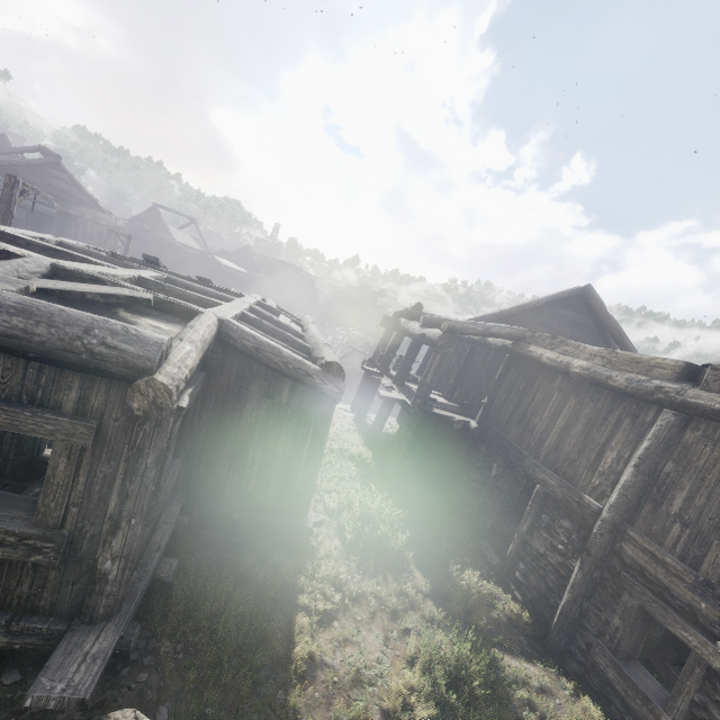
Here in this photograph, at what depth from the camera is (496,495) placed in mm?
9234

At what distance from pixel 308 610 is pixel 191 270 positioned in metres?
43.2

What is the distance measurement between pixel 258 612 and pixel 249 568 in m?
0.86

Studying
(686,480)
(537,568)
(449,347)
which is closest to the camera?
(686,480)

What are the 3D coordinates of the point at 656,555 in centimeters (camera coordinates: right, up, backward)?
(448, -295, -544)

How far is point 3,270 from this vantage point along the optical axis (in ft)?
14.0

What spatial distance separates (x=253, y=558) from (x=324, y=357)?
3.55 metres

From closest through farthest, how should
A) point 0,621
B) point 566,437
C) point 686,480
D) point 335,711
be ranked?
point 0,621
point 335,711
point 686,480
point 566,437

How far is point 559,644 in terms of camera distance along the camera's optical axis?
20.4 ft

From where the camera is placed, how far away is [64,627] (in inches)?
142

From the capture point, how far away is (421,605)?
6391mm

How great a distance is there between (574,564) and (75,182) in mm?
35153

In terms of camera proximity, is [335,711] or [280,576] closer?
[335,711]

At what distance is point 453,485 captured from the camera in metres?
11.0

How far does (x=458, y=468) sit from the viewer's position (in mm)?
10984

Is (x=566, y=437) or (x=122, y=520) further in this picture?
(x=566, y=437)

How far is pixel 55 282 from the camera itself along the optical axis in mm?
4656

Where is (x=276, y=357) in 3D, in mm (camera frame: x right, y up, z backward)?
(-1399, 47, -6008)

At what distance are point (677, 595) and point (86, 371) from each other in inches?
314

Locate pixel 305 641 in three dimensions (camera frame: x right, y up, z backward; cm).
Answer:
(-75, -385, -492)

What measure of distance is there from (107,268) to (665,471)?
10.2 m

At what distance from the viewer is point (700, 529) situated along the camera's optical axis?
16.8 ft

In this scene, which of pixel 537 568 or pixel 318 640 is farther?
pixel 537 568
